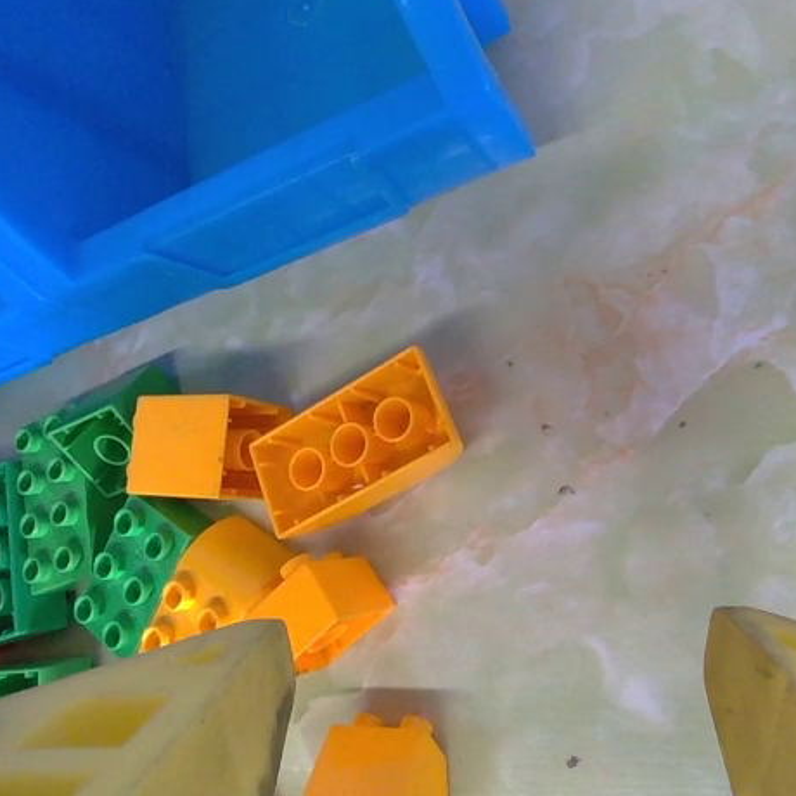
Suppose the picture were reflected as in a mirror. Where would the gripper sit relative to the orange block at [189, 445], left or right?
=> left
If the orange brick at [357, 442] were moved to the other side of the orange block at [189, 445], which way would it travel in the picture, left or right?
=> left
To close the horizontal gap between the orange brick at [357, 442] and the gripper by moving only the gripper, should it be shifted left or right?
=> left
